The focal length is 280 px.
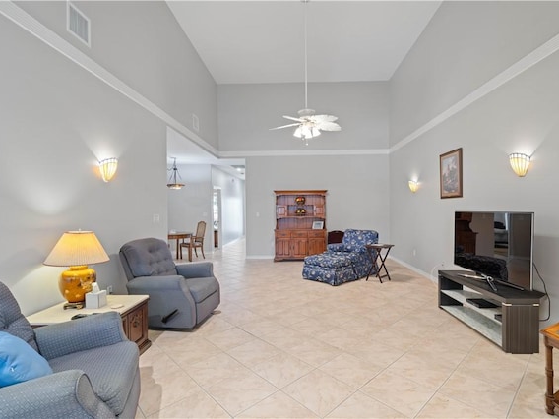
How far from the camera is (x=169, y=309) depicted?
3.21m

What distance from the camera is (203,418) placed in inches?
74.7

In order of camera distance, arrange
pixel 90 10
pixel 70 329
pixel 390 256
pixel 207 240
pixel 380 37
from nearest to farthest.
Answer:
1. pixel 70 329
2. pixel 90 10
3. pixel 380 37
4. pixel 390 256
5. pixel 207 240

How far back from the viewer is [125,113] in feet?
12.3

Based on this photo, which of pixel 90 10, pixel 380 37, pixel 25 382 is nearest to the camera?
pixel 25 382

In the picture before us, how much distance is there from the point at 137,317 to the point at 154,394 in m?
0.83

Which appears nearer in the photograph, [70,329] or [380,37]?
[70,329]

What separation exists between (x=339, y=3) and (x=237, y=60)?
279 cm

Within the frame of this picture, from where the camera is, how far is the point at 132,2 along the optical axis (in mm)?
3859

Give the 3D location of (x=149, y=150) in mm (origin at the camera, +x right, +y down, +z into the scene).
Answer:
(-1951, -880, 4342)

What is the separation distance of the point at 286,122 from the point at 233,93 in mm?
1694

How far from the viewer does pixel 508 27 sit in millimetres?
3283

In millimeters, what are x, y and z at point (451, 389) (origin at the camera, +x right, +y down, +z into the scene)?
(1304, 1369, 2084)

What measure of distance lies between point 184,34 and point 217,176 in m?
4.45

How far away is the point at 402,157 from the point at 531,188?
12.8 feet

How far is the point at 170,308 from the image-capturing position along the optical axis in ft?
10.5

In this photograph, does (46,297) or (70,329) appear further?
(46,297)

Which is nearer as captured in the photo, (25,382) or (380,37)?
(25,382)

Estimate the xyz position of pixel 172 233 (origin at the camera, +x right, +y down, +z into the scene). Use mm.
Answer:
(-2800, 636, 7589)

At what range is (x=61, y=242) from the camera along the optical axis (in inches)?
99.2

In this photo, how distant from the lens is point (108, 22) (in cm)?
340

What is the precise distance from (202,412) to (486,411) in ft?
6.32

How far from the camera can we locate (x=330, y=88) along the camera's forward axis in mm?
7798
